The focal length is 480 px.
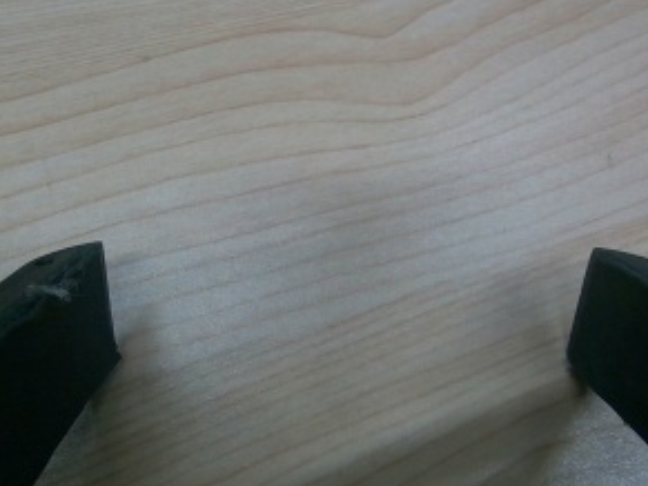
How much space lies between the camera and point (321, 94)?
12.5cm

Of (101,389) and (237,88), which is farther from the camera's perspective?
(237,88)

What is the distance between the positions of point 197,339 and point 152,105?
0.062m

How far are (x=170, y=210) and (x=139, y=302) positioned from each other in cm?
2.2

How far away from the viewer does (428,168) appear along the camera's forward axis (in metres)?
0.117

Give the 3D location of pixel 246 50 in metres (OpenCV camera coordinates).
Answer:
(-0.021, -0.052, 0.130)

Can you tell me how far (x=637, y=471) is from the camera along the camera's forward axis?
0.091 metres

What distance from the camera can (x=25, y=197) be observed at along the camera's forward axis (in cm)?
10.7

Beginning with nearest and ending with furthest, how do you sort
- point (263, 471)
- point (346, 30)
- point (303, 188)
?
point (263, 471) → point (303, 188) → point (346, 30)

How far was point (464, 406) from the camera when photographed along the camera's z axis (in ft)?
0.308

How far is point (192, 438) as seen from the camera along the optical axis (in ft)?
0.288

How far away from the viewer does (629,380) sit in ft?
0.247

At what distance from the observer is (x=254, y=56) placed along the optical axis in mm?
129

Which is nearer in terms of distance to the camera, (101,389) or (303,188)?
(101,389)

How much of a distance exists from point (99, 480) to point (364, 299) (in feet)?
0.199

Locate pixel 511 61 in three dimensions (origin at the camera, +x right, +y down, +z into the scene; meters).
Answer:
(0.050, -0.049, 0.133)

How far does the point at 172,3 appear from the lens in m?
0.137

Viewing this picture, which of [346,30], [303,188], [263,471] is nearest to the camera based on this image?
[263,471]

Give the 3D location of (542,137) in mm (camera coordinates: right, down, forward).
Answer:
(54, -26, 123)

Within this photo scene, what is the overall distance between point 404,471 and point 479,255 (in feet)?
0.157

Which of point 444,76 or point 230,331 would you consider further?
point 444,76

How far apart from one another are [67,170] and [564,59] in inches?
5.21
